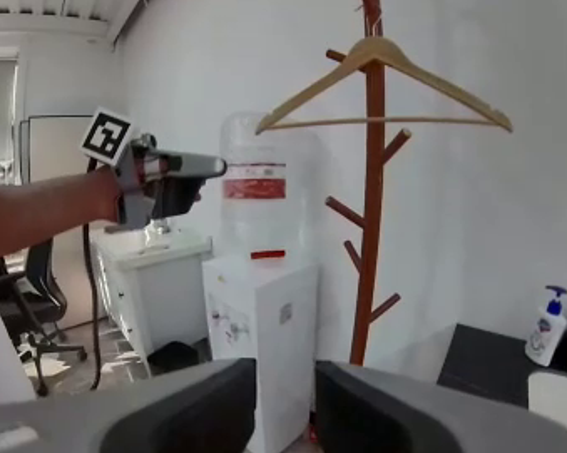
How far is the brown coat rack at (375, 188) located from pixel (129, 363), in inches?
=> The real-world distance between the brown coat rack at (375, 188) and pixel (129, 363) is approximately 70 in.
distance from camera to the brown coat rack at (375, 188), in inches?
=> The camera is separated from the brown coat rack at (375, 188) by 17 in.
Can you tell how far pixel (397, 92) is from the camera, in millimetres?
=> Pixel (397, 92) lies at roughly 598 mm from the camera.
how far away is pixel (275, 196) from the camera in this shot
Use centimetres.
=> The camera sees pixel (275, 196) at a depth of 72 cm.
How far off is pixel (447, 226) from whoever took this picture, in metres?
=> In camera coordinates, pixel (447, 226) has a depth of 0.57 m.
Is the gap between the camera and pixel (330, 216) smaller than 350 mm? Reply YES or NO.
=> NO
